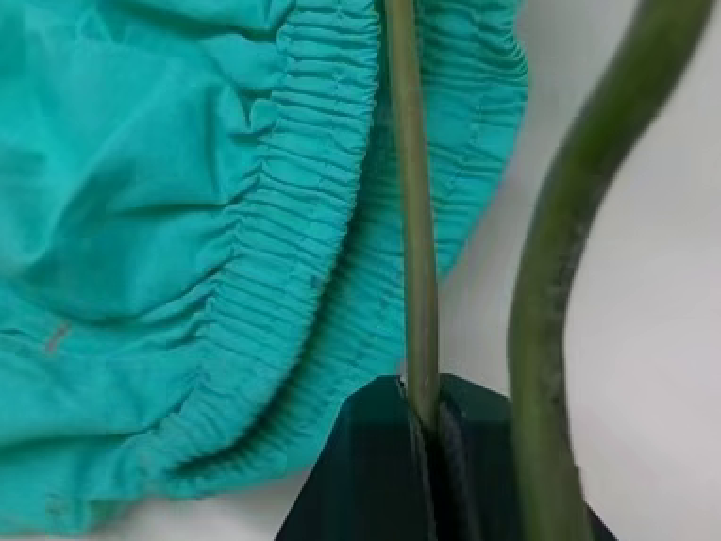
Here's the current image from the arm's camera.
[INFO] shallower of the spot at pixel 291,362 and the spot at pixel 46,370: spot at pixel 291,362
[INFO] the spot at pixel 180,202 observed depth (centimeters): 12
[INFO] the spot at pixel 219,264 distance from lens (centimeters): 12
[INFO] Distance (the spot at pixel 29,321, the spot at pixel 223,255) (centimeters): 4
[INFO] the spot at pixel 29,321 depth (from camera) (centimeters): 13
